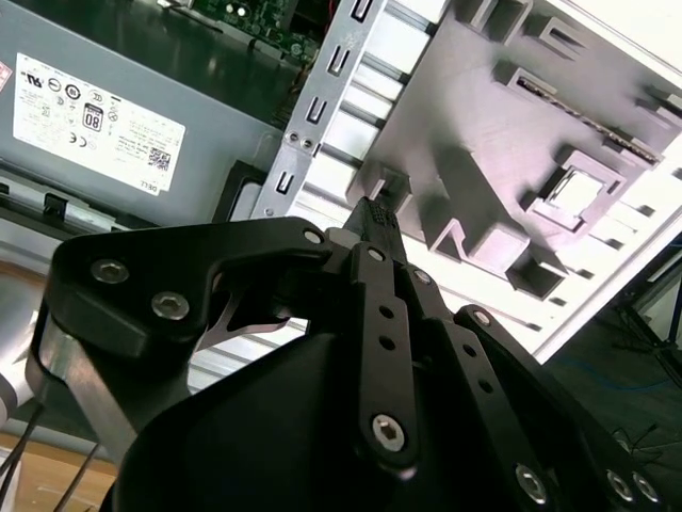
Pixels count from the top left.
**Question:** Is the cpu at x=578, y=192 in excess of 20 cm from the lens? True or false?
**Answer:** True.

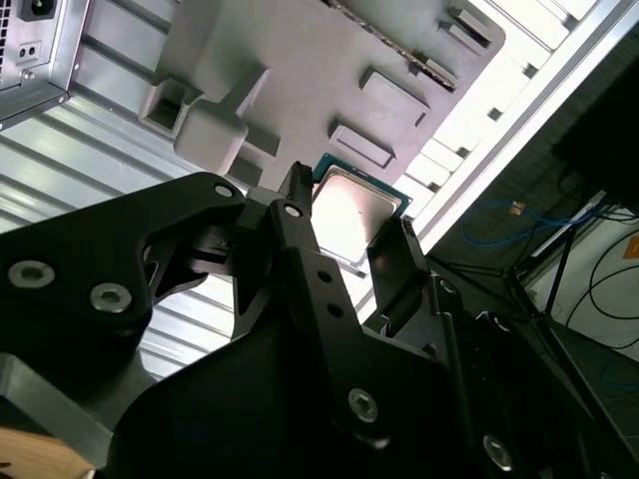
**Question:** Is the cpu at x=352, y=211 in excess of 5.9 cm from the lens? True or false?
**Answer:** True.

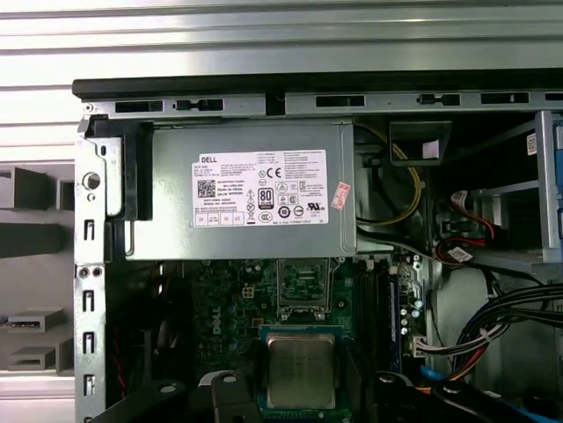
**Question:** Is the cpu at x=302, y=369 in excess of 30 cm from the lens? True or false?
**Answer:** False.

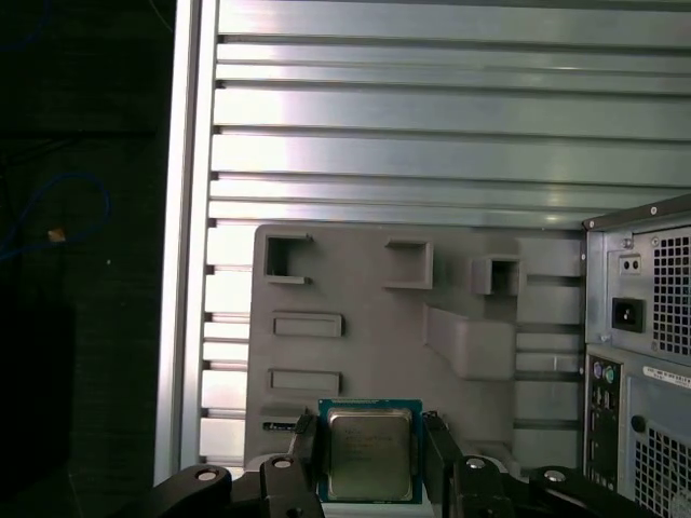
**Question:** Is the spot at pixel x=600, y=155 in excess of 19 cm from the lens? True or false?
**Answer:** True.

